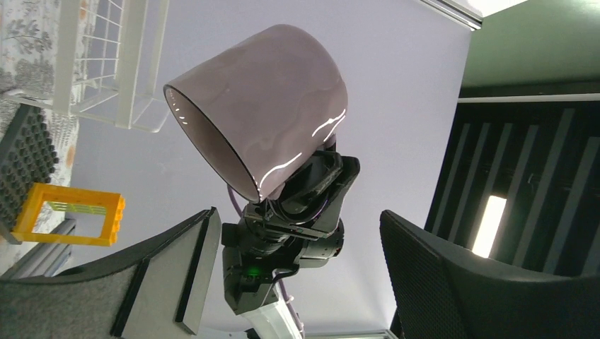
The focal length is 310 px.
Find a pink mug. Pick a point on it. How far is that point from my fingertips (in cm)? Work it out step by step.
Where the fingertips would meet: at (297, 211), depth ≈ 14.9 cm
Pink mug: at (269, 99), depth ≈ 16.4 cm
Ahead = object depth − fingertip depth = 16.4 − 14.9 = 1.5 cm
Right of the fingertips ≈ -1.5 cm
Down from the fingertips ≈ -5.8 cm
Total distance = √(ahead² + right² + down²) = √(1.5² + (-1.5)² + (-5.8)²) = 6.2 cm
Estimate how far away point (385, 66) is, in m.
0.84
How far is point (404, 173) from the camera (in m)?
0.93
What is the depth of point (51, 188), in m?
0.38
